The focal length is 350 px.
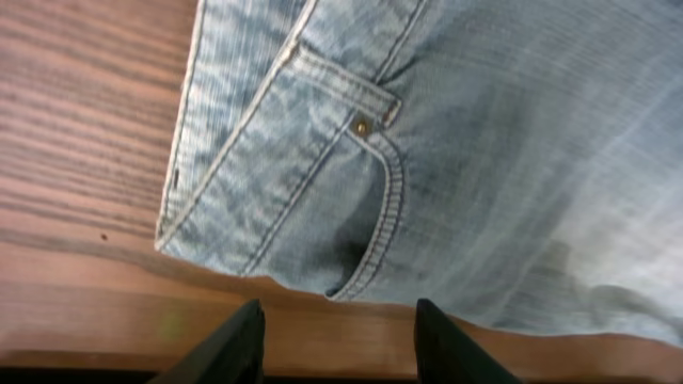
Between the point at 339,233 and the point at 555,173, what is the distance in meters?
0.129

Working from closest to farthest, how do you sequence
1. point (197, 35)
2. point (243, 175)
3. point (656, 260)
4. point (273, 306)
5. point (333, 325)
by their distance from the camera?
point (197, 35) → point (243, 175) → point (273, 306) → point (333, 325) → point (656, 260)

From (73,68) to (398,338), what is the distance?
0.265 m

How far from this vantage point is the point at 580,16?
15.2cm

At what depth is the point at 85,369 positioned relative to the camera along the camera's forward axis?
0.233 metres

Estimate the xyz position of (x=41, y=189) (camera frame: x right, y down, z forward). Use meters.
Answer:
(-0.138, -0.002, 0.157)

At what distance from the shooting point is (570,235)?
0.240m

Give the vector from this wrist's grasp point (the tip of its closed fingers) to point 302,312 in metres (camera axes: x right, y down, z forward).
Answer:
(-0.026, 0.048, 0.142)

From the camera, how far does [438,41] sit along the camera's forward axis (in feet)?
0.477

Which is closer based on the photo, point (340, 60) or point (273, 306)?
point (340, 60)

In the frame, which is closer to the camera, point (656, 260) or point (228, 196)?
point (228, 196)

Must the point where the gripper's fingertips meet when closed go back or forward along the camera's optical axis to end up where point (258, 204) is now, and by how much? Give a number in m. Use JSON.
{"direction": "forward", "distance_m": 0.074}

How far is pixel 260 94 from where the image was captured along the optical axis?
14.5cm

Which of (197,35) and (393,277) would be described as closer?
(197,35)

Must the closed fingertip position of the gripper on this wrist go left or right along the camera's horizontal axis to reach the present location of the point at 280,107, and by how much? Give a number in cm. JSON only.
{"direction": "left", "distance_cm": 2.5}

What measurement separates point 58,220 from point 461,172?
20.1cm

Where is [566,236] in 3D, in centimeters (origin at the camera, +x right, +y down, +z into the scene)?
(15.6, 3.0, 23.9)

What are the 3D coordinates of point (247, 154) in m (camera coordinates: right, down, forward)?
(-0.043, -0.018, 0.157)

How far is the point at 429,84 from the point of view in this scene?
15.4cm

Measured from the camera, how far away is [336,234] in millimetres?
183

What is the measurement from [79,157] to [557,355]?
0.427 metres

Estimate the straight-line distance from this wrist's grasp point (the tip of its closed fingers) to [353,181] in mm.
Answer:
85

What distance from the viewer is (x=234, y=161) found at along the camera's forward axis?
15.8 cm

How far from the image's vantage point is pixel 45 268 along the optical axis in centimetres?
18.1

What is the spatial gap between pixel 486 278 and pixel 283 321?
5.41 inches

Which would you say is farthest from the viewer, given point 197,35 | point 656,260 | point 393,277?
point 656,260

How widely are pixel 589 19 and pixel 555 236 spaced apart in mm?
137
